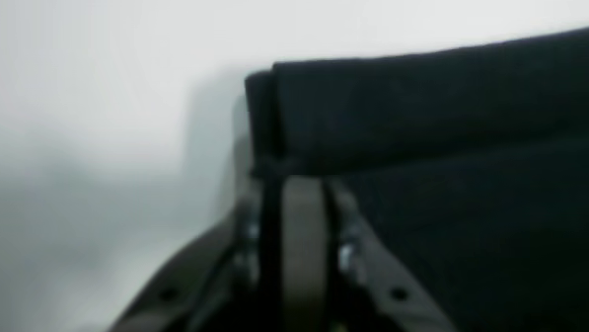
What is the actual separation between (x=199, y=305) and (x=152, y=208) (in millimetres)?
120

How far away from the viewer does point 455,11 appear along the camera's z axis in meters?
0.184

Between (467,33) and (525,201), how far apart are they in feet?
0.193

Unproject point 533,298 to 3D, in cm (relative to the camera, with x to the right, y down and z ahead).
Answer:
(7.6, 4.2, 16.7)

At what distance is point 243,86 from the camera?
19.3 cm

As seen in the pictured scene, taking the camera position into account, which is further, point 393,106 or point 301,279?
point 393,106

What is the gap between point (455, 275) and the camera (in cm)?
16.8

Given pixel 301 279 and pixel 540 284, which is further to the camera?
pixel 540 284

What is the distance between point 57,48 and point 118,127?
3.8 centimetres

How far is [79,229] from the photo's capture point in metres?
0.201

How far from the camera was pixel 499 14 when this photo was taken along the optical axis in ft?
0.601

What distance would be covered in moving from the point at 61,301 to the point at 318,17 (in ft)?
0.467

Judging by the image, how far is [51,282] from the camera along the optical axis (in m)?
0.202

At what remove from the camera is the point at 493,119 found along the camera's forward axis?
0.570ft

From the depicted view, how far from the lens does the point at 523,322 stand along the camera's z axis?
0.547 ft

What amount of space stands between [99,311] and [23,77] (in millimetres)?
93

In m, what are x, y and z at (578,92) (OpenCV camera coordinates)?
(0.090, -0.023, 0.175)

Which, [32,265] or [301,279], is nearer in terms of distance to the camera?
[301,279]

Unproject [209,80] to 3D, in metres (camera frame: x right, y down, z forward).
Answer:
(-0.030, -0.030, 0.195)

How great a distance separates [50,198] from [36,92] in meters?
0.040

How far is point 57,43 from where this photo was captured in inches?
7.99
